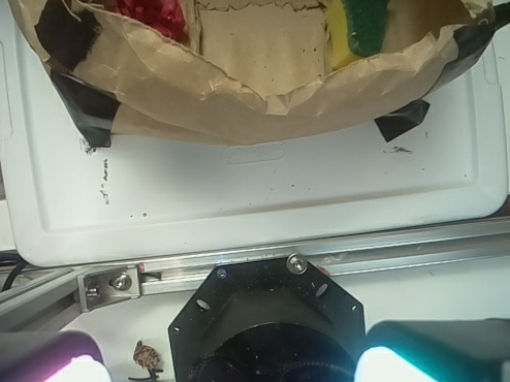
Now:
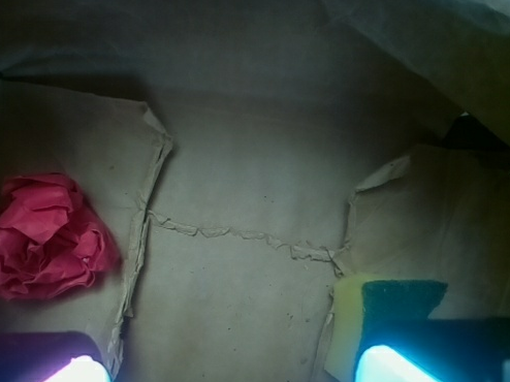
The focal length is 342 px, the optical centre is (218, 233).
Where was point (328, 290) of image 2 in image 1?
[323, 25]
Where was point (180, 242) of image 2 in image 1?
[219, 17]
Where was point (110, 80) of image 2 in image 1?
out of view
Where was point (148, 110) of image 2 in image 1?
out of view
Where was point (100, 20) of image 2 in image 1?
out of view
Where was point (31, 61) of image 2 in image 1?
out of view
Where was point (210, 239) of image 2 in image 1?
[238, 11]
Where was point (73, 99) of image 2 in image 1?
out of view
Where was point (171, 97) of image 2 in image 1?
out of view
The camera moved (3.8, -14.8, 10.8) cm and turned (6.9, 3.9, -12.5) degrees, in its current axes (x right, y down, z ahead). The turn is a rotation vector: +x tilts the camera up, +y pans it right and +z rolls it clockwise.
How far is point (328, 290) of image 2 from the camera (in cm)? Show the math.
Match in image 1: (323, 25)
Lens distortion: too large to triangulate
Estimated depth ≈ 18.9 cm
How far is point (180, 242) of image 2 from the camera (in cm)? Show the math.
Match in image 1: (219, 17)
Lens distortion: too large to triangulate
Estimated depth ≈ 18.9 cm
